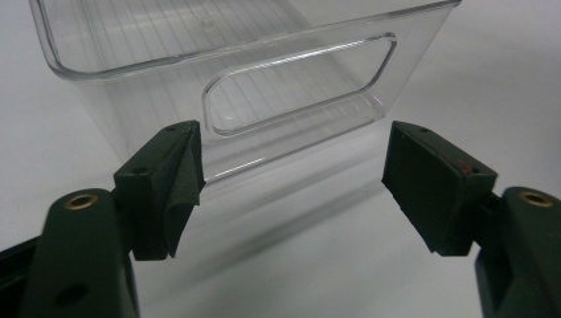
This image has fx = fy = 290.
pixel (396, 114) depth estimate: 19 centimeters
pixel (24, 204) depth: 13 centimeters
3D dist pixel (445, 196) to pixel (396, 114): 13 centimeters
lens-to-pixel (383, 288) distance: 13 centimeters
